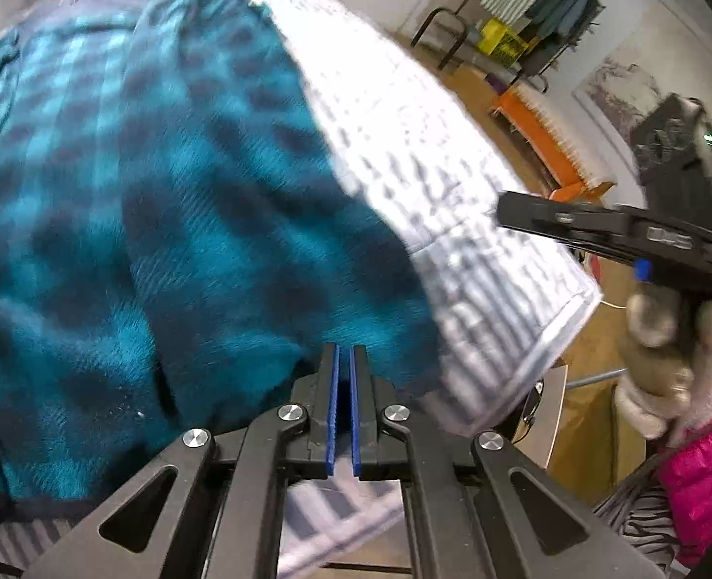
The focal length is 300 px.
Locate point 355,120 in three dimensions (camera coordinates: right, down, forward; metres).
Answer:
(0.001, -0.163, 0.263)

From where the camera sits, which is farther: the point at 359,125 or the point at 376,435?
the point at 359,125

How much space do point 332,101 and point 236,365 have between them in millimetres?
266

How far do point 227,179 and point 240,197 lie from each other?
0.039 ft

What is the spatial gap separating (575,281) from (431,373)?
0.972ft

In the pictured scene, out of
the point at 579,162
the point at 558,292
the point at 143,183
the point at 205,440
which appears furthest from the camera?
the point at 579,162

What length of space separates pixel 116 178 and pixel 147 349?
0.282 feet

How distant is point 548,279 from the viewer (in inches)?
11.76

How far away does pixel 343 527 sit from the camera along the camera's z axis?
123 mm

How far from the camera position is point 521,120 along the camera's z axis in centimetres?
154.1

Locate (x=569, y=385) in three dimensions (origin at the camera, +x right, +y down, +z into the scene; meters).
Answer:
(0.641, 0.291, 0.713)

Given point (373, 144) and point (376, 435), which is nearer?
point (376, 435)

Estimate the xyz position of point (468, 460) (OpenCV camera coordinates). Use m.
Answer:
(0.028, 0.043, 0.064)

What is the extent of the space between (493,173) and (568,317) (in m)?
0.198

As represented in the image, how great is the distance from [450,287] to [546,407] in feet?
2.285

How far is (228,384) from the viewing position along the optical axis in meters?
0.108

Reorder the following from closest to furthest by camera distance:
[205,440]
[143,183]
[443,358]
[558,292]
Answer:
1. [205,440]
2. [143,183]
3. [443,358]
4. [558,292]

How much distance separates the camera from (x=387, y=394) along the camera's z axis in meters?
0.089

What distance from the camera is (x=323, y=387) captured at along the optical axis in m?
0.089

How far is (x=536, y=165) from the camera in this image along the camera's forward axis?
162.5 centimetres

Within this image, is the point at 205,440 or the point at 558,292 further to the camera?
the point at 558,292

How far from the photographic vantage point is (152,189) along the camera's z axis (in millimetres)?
112

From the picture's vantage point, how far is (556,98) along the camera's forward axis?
2.710 metres
